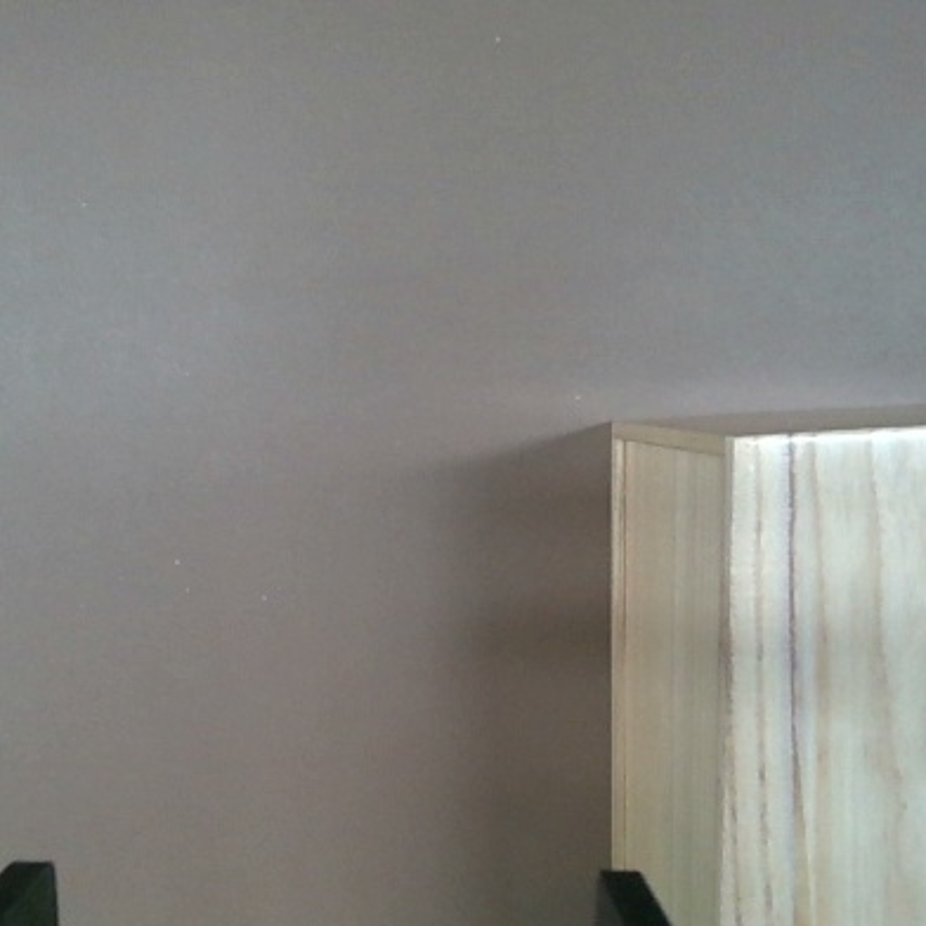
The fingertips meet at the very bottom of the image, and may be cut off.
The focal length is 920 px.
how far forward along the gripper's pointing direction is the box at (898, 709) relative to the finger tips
Ignoring sideways offset, the box at (898, 709) is ahead of the fingertips along the tool axis by 0.292 meters.
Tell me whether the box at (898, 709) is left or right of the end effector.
The box at (898, 709) is positioned to the gripper's right.
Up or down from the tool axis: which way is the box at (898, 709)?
To aim directly at the box at (898, 709), the end effector must shift, in its own frame, down.
